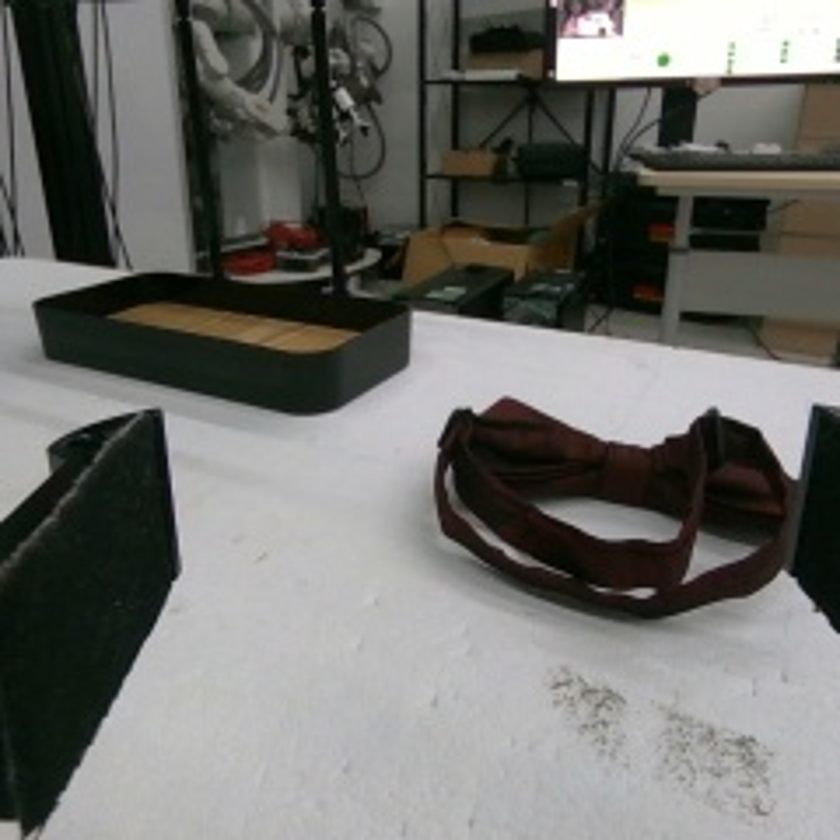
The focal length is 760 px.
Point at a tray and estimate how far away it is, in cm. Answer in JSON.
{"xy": [260, 358], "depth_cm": 34.5}
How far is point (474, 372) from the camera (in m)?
0.399
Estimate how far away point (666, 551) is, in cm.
19.9
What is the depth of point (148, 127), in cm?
225.0
